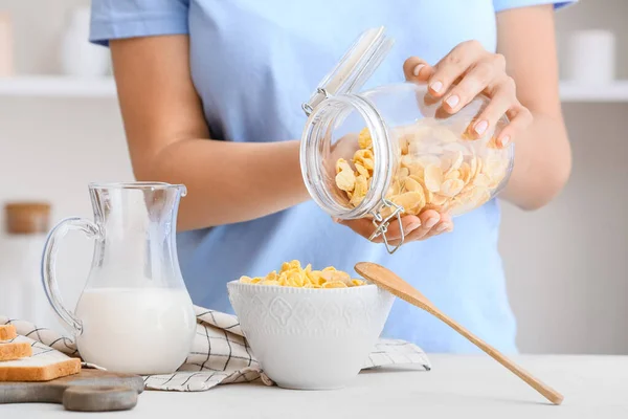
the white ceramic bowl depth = 1.4 m.
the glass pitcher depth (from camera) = 1.4 m.
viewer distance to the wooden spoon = 1.4 m.
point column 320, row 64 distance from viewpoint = 1.9 m.
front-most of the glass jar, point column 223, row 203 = The glass jar.
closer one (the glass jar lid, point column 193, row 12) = The glass jar lid.
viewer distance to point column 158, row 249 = 1.4 m.
